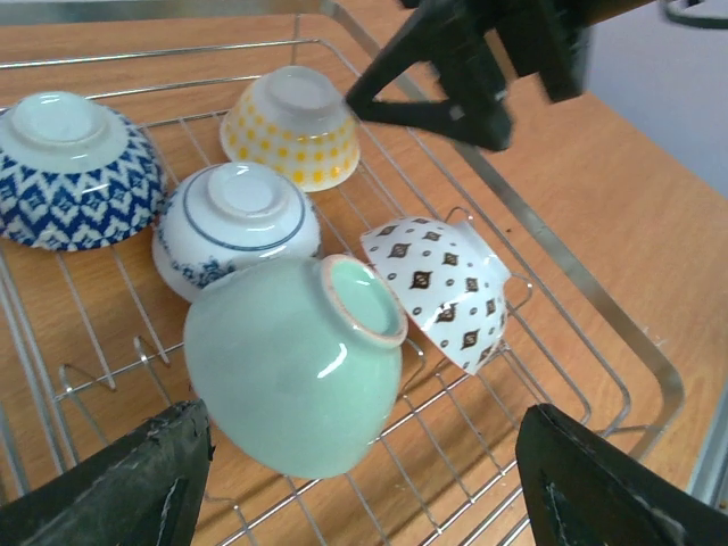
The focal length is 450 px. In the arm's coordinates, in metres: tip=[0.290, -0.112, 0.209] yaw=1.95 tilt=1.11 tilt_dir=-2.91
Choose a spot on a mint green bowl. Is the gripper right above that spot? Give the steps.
Mint green bowl: pixel (284, 375)
Going straight down, the gripper lands at: (262, 529)
Error right in the picture ≈ -0.009 m (measured parallel to the ground, though from here the point appears right of the landing spot)
Error up in the picture ≈ 0.045 m
Picture right, in the arm's axes = (cos(yaw), sin(yaw)) = (cos(1.95), sin(1.95)) = (-0.370, 0.929)
Picture up, in the arm's axes = (-sin(yaw), cos(yaw)) = (-0.929, -0.370)
Move = error right × picture right + error up × picture up = -0.009 × (-0.370, 0.929) + 0.045 × (-0.929, -0.370) = (-0.038, -0.025) m
Target = tip + move = (0.290, -0.112) + (-0.038, -0.025) = (0.252, -0.137) m
Length of the move = √((-0.038)² + (-0.025)²) = 0.045 m
Lined up (within 0.02 m)? 0.045 ≥ 0.02, so no
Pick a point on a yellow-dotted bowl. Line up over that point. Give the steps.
Yellow-dotted bowl: pixel (292, 131)
Going straight down, the gripper lands at: (262, 529)
Error right in the picture ≈ -0.021 m (measured parallel to the ground, though from here the point appears right of the landing spot)
Error up in the picture ≈ 0.257 m
Picture right, in the arm's axes = (cos(yaw), sin(yaw)) = (cos(1.95), sin(1.95)) = (-0.370, 0.929)
Picture up, in the arm's axes = (-sin(yaw), cos(yaw)) = (-0.929, -0.370)
Move = error right × picture right + error up × picture up = -0.021 × (-0.370, 0.929) + 0.257 × (-0.929, -0.370) = (-0.231, -0.115) m
Target = tip + move = (0.290, -0.112) + (-0.231, -0.115) = (0.059, -0.227) m
Length of the move = √((-0.231)² + (-0.115)²) = 0.258 m
Lined up already (within 0.02 m)? 0.258 ≥ 0.02, so no
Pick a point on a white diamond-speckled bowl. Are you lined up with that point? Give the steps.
White diamond-speckled bowl: pixel (444, 290)
Going straight down, the gripper lands at: (262, 529)
Error right in the picture ≈ 0.072 m
Error up in the picture ≈ 0.106 m
Picture right, in the arm's axes = (cos(yaw), sin(yaw)) = (cos(1.95), sin(1.95)) = (-0.370, 0.929)
Picture up, in the arm's axes = (-sin(yaw), cos(yaw)) = (-0.929, -0.370)
Move = error right × picture right + error up × picture up = 0.072 × (-0.370, 0.929) + 0.106 × (-0.929, -0.370) = (-0.125, 0.028) m
Target = tip + move = (0.290, -0.112) + (-0.125, 0.028) = (0.165, -0.084) m
Length of the move = √((-0.125)² + 0.028²) = 0.128 m
Lined up (within 0.02 m)? 0.128 ≥ 0.02, so no
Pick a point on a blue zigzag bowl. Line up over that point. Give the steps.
Blue zigzag bowl: pixel (74, 171)
Going straight down, the gripper lands at: (262, 529)
Error right in the picture ≈ -0.144 m
Error up in the picture ≈ 0.173 m
Picture right, in the arm's axes = (cos(yaw), sin(yaw)) = (cos(1.95), sin(1.95)) = (-0.370, 0.929)
Picture up, in the arm's axes = (-sin(yaw), cos(yaw)) = (-0.929, -0.370)
Move = error right × picture right + error up × picture up = -0.144 × (-0.370, 0.929) + 0.173 × (-0.929, -0.370) = (-0.107, -0.198) m
Target = tip + move = (0.290, -0.112) + (-0.107, -0.198) = (0.183, -0.310) m
Length of the move = √((-0.107)² + (-0.198)²) = 0.225 m
Lined up already (within 0.02 m)? 0.225 ≥ 0.02, so no
